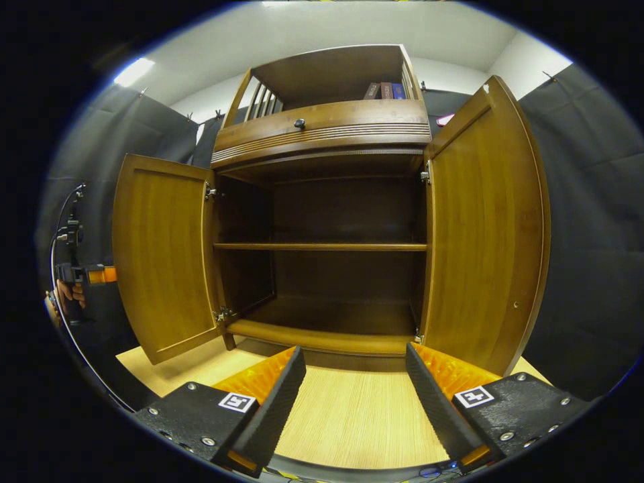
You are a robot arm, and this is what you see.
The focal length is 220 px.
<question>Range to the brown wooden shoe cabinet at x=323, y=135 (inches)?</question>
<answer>16.3</answer>
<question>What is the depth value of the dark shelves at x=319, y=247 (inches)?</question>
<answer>17.0</answer>
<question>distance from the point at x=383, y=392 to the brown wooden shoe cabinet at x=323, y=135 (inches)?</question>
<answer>26.3</answer>
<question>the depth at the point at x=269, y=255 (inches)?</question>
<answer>33.7</answer>
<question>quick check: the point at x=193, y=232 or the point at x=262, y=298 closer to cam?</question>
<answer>point at x=193, y=232</answer>
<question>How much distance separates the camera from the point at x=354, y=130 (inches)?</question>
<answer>15.5</answer>
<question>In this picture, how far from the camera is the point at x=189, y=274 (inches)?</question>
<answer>18.9</answer>
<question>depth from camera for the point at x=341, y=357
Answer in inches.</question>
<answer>21.4</answer>
